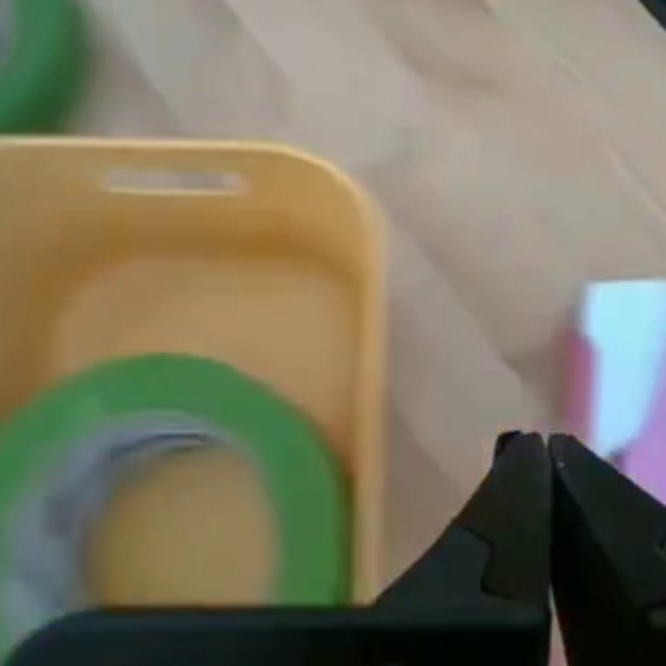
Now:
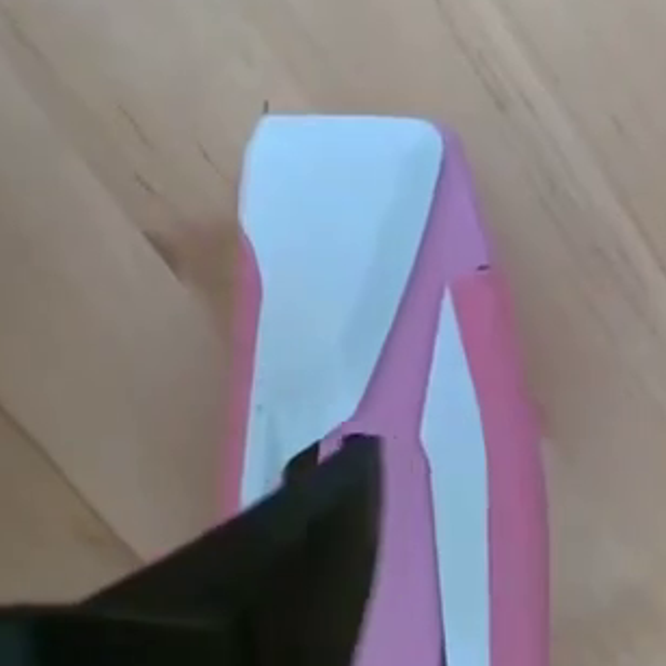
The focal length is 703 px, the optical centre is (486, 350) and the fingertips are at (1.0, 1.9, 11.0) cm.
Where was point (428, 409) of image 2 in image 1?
out of view
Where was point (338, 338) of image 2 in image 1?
[633, 390]
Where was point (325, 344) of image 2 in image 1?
[628, 394]
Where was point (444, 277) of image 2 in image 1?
out of view
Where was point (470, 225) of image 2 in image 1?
out of view
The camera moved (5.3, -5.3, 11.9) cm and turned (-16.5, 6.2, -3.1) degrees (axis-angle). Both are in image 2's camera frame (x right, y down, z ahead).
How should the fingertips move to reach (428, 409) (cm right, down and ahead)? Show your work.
Match in image 1: out of view, so can't triangulate
Depth ~ 13.2 cm
Right of the camera = (x - centre x) * depth / focal length = (428 - 486) * 13.2 / 703 = -1.1 cm
Down from the camera = (y - centre y) * depth / focal length = (409 - 350) * 13.2 / 703 = 1.1 cm
From the fingertips = (right, down, depth) - fingertips = (-1.1, 1.1, 13.2) - (1.0, 1.9, 11.0) = (-2.1, -0.8, 2.2) cm
Between the fingers? no
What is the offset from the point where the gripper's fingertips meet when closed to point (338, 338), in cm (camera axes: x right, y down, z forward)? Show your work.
Match in image 1: (633, 390)
Lens distortion: small
Corrected for the turn = (633, 390) rotated by (16.5, -6.2, 3.1) degrees = (560, 192)
Shift in x = 560 - 338 = 222 px
Pixels from centre = 560 - 486 = 74 px
Depth = (focal length * move right - pixels from centre * move ahead) / shift = (703 * 5.3 - 74 * 11.9) / 222 = (3725.9 - 880.6) / 222 = 2845.3 / 222 = 12.8 cm
Right of the camera = (x - centre x) * depth / focal length = (338 - 486) * 12.8 / 703 = -2.7 cm
Down from the camera = (y - centre y) * depth / focal length = (338 - 350) * 12.8 / 703 = -0.2 cm
From the fingertips = (right, down, depth) - fingertips = (-2.7, -0.2, 12.8) - (1.0, 1.9, 11.0) = (-3.7, -2.1, 1.8) cm
Between the fingers? no
